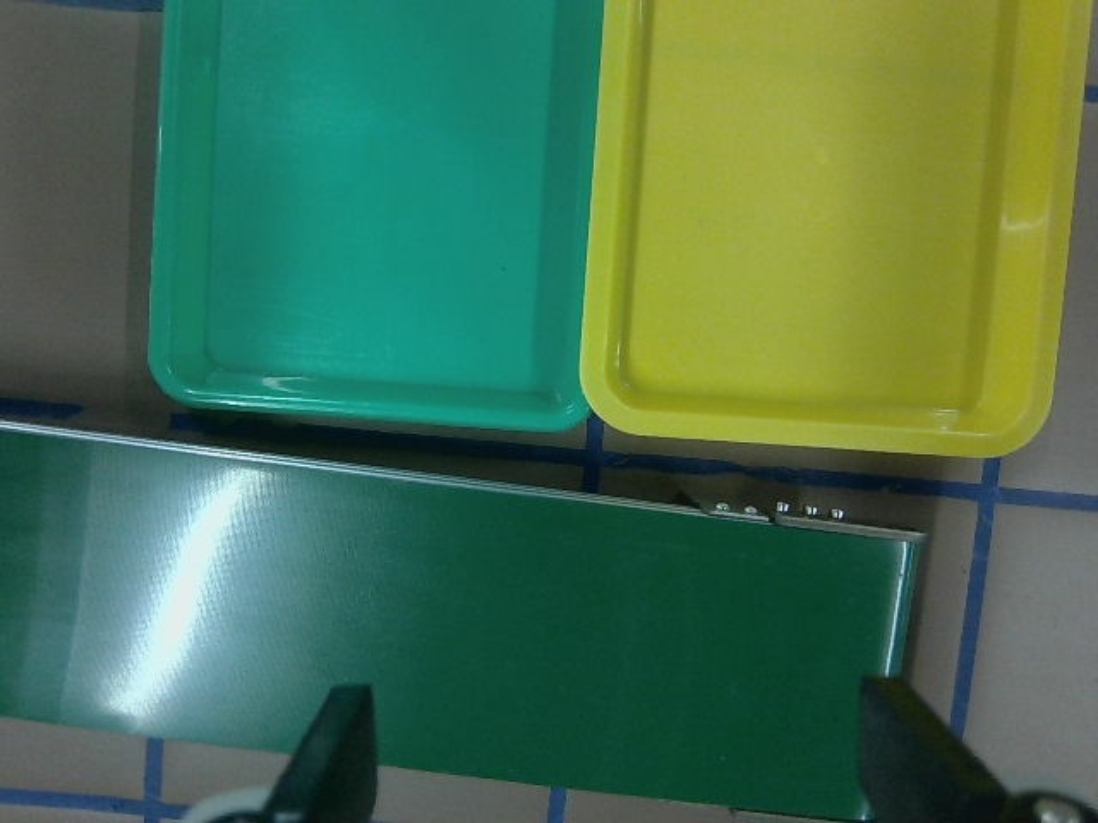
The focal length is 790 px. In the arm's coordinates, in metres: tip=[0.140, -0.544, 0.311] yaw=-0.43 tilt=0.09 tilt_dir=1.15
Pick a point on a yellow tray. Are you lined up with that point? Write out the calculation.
Yellow tray: at (832, 201)
Spot straight below the gripper: (579, 526)
Error right in the picture ≈ 0.153 m
Error up in the picture ≈ 0.179 m
Picture right, in the arm's axes = (cos(yaw), sin(yaw)) = (cos(-0.43), sin(-0.43)) = (0.909, -0.417)
Picture up, in the arm's axes = (-sin(yaw), cos(yaw)) = (0.417, 0.909)
Move = error right · picture right + error up · picture up = 0.153 · (0.909, -0.417) + 0.179 · (0.417, 0.909) = (0.214, 0.099) m
New position = tip + move = (0.140, -0.544) + (0.214, 0.099) = (0.354, -0.445) m
Distance to move = √(0.214² + 0.099²) = 0.236 m
Lined up (within 0.02 m)? 0.236 ≥ 0.02, so no
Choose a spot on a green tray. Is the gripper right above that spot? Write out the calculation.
Green tray: at (374, 180)
Spot straight below the gripper: (579, 526)
Error right in the picture ≈ -0.114 m
Error up in the picture ≈ 0.194 m
Picture right, in the arm's axes = (cos(yaw), sin(yaw)) = (cos(-0.43), sin(-0.43)) = (0.909, -0.417)
Picture up, in the arm's axes = (-sin(yaw), cos(yaw)) = (0.417, 0.909)
Move = error right · picture right + error up · picture up = -0.114 · (0.909, -0.417) + 0.194 · (0.417, 0.909) = (-0.023, 0.224) m
New position = tip + move = (0.140, -0.544) + (-0.023, 0.224) = (0.117, -0.320) m
Distance to move = √((-0.023)² + 0.224²) = 0.225 m
Lined up (within 0.02 m)? 0.225 ≥ 0.02, so no
